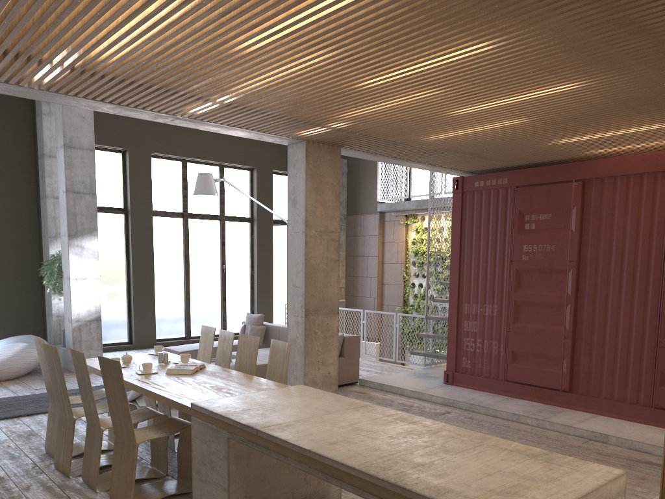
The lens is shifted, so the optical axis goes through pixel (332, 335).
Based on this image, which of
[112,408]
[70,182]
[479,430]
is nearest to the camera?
[112,408]

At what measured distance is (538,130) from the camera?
18.7 feet

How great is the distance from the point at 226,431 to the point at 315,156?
376 centimetres

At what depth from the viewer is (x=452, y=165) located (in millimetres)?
7704

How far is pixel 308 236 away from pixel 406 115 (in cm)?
179

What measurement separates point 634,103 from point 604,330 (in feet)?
9.77

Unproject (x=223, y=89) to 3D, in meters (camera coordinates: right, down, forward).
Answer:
(-0.85, -1.92, 4.47)

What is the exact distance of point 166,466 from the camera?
16.8 feet

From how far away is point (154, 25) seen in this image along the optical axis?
3268 mm

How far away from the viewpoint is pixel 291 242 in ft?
21.6

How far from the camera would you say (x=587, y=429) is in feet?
21.0

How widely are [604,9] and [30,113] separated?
1049 centimetres

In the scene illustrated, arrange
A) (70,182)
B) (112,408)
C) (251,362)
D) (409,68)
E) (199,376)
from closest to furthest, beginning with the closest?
(409,68) < (112,408) < (199,376) < (251,362) < (70,182)

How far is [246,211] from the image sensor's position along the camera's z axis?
14.3 m

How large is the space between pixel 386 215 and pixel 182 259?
16.1ft

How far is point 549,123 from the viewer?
17.7 feet

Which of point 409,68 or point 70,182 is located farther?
point 70,182

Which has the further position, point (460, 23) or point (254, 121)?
point (254, 121)

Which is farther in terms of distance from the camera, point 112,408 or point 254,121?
point 254,121

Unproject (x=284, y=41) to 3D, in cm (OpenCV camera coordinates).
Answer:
(-30, -181, 350)

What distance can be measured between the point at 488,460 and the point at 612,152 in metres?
5.36

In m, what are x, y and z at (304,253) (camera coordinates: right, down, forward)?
(-0.31, -0.92, 6.42)

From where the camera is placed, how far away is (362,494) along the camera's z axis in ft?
9.11
